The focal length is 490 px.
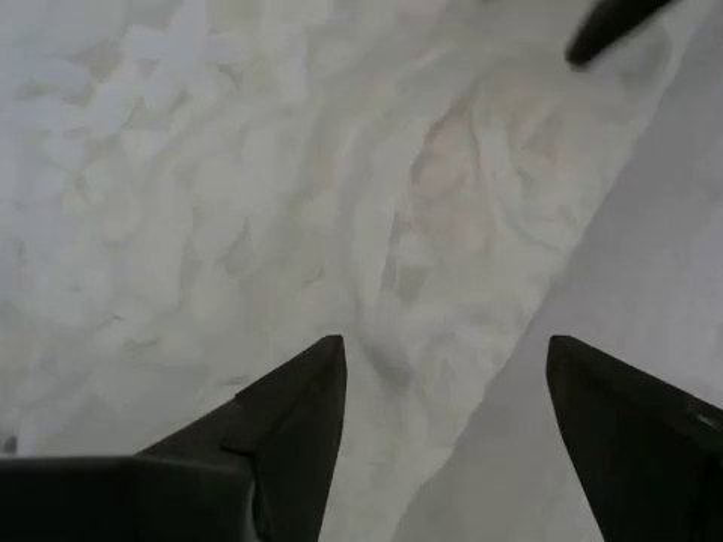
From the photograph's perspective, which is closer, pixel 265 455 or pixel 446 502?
pixel 265 455

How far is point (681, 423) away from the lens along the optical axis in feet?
0.204

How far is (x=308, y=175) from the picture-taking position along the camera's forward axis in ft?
0.526

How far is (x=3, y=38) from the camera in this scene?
0.151m

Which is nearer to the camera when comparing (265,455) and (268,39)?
(265,455)

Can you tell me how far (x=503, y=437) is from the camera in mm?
168

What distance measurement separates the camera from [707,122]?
0.674 ft

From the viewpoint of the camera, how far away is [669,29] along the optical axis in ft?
0.668

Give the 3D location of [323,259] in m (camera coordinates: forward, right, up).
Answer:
(0.160, -0.012, 0.004)

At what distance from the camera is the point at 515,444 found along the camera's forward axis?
0.169 m

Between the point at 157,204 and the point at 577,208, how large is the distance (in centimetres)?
14.9

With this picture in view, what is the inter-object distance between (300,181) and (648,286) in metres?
0.142

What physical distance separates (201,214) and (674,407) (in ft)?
0.434

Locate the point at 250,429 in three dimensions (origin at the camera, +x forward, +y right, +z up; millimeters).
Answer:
(67, -15, -21)

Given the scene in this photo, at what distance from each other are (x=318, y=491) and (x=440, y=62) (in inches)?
6.18

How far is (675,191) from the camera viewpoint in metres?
0.197
